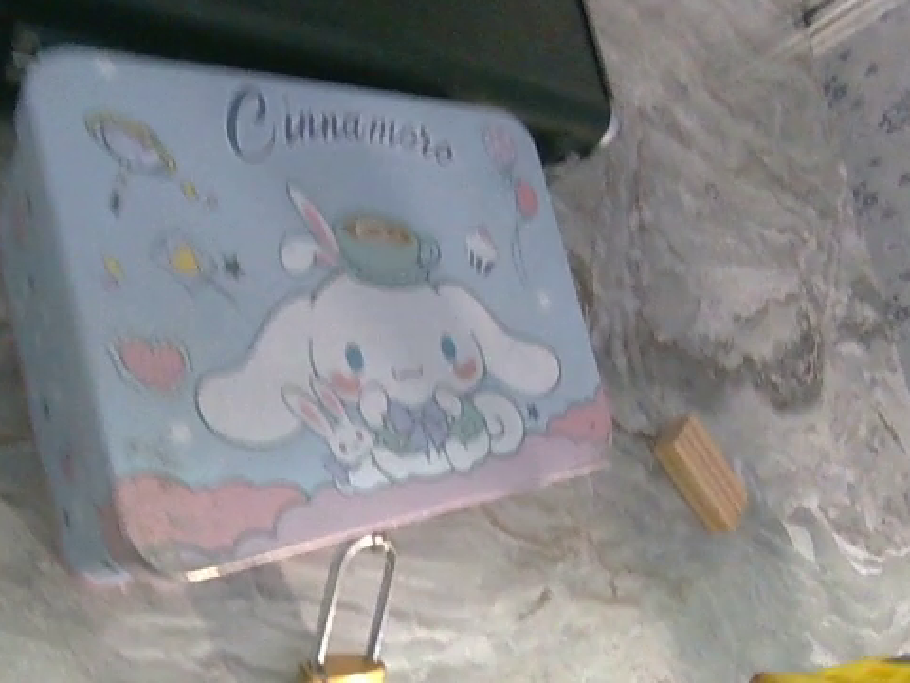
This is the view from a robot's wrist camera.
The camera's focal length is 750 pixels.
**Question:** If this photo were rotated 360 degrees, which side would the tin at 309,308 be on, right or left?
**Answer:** left

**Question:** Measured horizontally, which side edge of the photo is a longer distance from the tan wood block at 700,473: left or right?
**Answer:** left

